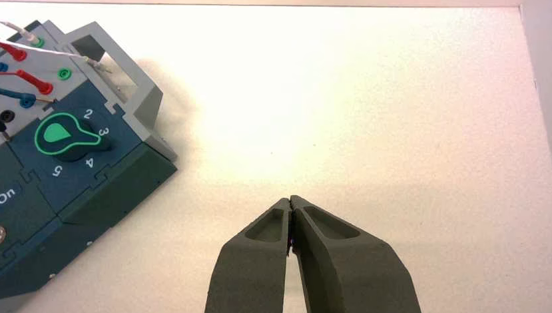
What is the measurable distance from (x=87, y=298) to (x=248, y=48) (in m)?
0.36

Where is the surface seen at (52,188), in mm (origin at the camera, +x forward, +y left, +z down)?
(265, 212, 30)

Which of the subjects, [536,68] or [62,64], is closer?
[62,64]

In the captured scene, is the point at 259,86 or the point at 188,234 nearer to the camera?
the point at 188,234

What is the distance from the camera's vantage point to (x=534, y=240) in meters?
0.32

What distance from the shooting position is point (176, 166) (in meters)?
0.35

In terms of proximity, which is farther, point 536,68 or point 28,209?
point 536,68

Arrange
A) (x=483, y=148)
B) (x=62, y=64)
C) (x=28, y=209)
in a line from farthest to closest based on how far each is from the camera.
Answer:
1. (x=483, y=148)
2. (x=62, y=64)
3. (x=28, y=209)

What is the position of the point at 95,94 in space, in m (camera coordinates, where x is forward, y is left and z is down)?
(0.292, 0.188, -0.065)

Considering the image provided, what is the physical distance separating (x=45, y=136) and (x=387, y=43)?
1.362 feet

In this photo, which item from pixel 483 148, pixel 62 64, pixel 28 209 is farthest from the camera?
pixel 483 148

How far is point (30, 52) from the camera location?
31.1cm

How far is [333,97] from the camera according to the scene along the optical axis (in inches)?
14.61

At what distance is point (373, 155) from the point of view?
1.141 ft

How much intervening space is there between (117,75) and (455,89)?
0.44 meters

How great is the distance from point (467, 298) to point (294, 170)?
0.23 m

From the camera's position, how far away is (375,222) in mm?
326

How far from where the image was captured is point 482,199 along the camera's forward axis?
13.01 inches

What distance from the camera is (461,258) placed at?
0.31m

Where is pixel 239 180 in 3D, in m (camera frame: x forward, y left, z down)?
(0.344, 0.044, 0.029)

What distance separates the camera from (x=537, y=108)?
1.180ft

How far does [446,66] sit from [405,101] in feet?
0.27

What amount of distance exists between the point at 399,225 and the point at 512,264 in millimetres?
125
